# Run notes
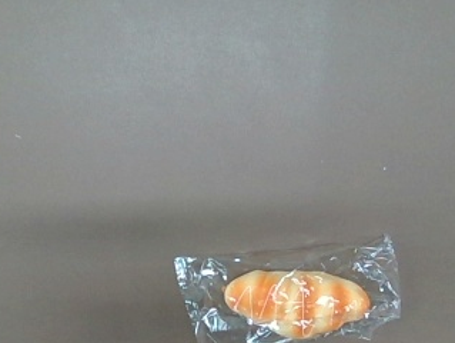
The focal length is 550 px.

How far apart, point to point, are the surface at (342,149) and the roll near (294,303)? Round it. 14 cm.
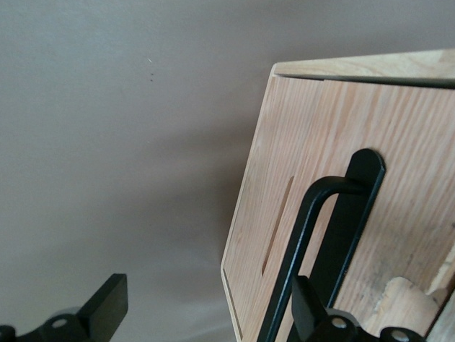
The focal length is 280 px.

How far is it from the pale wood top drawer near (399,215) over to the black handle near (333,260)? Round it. 5 cm.
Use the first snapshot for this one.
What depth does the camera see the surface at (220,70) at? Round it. 50 cm.
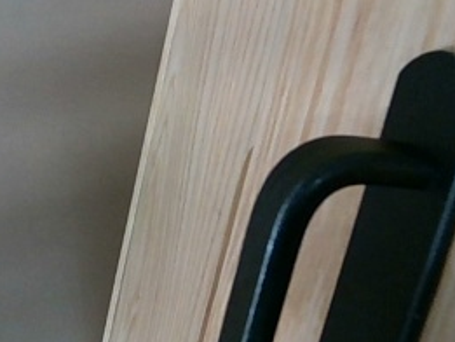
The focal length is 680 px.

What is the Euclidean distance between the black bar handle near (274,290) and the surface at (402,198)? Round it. 3 cm.
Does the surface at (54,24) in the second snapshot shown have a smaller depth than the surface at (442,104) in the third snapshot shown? No.
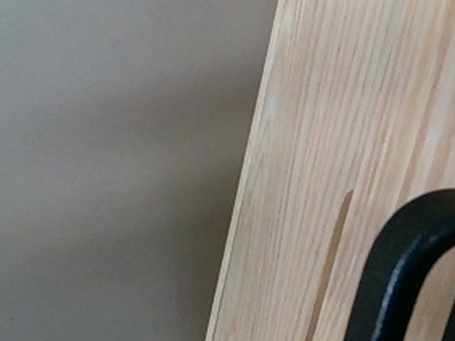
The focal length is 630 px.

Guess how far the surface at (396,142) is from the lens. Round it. 19 cm.
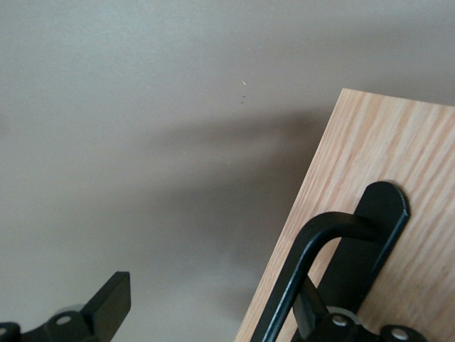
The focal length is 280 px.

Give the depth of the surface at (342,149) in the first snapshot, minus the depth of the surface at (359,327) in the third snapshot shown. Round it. 36 cm.
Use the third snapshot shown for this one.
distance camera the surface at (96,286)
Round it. 41 cm.
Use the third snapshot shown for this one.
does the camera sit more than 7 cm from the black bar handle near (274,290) Yes.
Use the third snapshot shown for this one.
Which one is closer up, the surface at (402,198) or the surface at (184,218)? The surface at (402,198).
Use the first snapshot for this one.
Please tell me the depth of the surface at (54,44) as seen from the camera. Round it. 49 cm.
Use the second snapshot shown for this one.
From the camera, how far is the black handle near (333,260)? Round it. 17 cm.
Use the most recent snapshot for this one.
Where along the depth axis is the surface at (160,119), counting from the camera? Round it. 34 cm.
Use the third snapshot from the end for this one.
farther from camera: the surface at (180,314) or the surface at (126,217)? The surface at (126,217).
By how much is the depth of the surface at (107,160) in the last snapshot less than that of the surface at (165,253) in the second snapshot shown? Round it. 10 cm.
